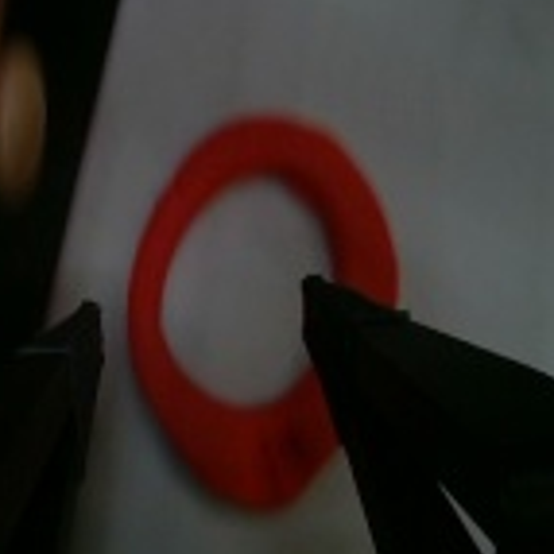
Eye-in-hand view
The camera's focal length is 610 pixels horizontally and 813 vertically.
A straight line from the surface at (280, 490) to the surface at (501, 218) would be 10.2 cm long.
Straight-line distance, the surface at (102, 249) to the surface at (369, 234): 8.1 cm.
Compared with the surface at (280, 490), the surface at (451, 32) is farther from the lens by 4.2 cm.
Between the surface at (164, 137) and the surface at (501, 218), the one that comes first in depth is the surface at (164, 137).
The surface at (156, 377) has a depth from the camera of 16.8 cm.
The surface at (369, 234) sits 19.3 cm from the camera.
